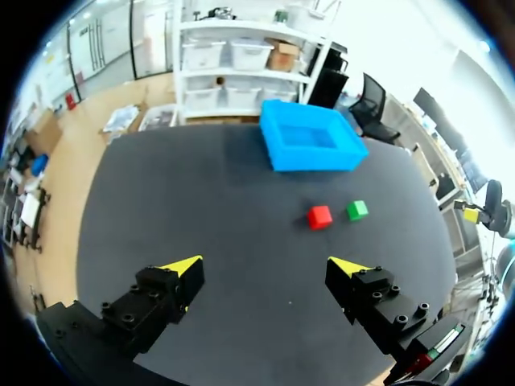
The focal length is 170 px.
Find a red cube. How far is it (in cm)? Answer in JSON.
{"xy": [319, 215], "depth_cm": 27.6}
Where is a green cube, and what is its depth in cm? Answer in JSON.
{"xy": [356, 209], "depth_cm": 30.3}
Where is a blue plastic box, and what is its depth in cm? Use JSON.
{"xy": [308, 137], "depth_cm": 42.2}
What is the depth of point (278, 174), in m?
0.337
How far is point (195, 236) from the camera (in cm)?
23.9
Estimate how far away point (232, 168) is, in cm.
32.2
